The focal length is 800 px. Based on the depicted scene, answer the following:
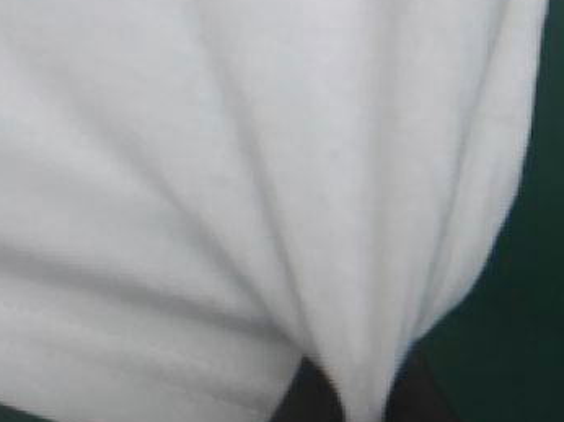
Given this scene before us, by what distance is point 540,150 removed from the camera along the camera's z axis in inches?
6.51

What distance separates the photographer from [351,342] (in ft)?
0.375

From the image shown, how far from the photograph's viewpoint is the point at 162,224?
0.565ft

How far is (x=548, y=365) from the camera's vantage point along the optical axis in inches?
6.82

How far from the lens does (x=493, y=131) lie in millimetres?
147

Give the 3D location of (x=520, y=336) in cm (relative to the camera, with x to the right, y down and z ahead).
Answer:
(5.3, 2.8, 17.4)

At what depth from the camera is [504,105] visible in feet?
0.487

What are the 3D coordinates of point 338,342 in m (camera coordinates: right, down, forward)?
(0.008, 0.019, 0.115)

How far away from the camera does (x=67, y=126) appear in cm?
18.0

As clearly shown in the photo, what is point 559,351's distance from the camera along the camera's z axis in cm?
17.2

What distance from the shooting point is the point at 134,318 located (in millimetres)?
176
